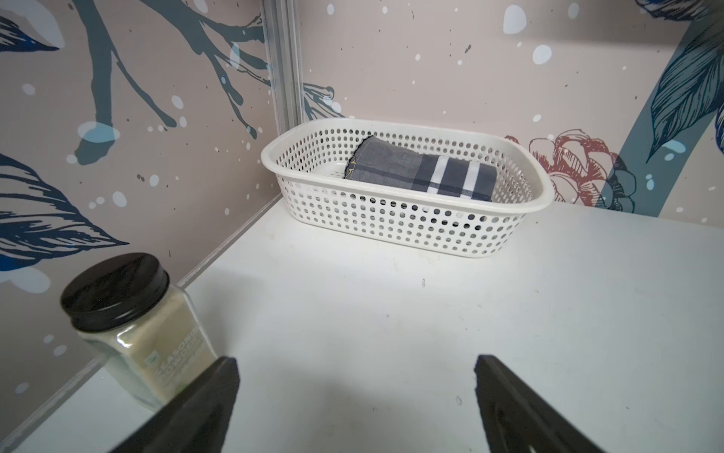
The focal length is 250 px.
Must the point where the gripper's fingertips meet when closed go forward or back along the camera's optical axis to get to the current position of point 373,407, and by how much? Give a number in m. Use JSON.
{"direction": "forward", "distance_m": 0.091}

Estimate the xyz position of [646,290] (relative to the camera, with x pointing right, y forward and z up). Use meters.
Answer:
(0.321, 0.281, -0.071)

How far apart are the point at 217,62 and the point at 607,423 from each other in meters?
0.519

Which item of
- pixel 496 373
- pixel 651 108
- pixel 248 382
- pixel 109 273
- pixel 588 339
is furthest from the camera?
pixel 651 108

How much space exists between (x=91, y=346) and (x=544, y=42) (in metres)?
0.545

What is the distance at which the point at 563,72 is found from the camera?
1.181 ft

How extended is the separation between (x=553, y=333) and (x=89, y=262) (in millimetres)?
441

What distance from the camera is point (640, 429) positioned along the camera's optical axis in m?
0.179

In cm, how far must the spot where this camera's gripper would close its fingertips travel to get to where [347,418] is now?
11.7

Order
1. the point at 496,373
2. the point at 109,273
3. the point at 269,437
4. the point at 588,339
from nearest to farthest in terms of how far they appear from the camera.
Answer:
the point at 496,373, the point at 109,273, the point at 269,437, the point at 588,339

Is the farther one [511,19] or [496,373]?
[511,19]

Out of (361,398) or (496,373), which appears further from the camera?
(361,398)

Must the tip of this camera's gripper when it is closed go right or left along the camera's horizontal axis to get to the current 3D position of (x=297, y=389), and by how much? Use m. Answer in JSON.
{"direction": "left", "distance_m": 0.047}

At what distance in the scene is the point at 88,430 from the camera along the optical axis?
17.0cm

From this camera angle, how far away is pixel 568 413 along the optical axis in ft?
0.607

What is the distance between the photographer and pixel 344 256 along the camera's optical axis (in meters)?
0.310

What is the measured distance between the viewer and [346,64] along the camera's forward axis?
1.441 ft

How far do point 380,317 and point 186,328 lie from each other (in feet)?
0.516

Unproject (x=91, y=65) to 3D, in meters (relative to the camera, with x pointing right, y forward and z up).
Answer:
(-0.232, 0.219, 0.127)

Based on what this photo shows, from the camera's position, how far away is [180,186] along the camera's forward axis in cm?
31.4

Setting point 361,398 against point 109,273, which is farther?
point 361,398

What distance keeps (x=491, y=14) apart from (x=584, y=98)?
0.176 metres

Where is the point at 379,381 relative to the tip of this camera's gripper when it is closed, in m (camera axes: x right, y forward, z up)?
(0.016, 0.105, -0.068)

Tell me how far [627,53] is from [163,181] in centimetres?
60.6

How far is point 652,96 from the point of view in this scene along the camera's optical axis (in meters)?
0.345

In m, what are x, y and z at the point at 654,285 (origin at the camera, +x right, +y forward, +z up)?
(0.336, 0.287, -0.068)

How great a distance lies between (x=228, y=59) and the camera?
351 millimetres
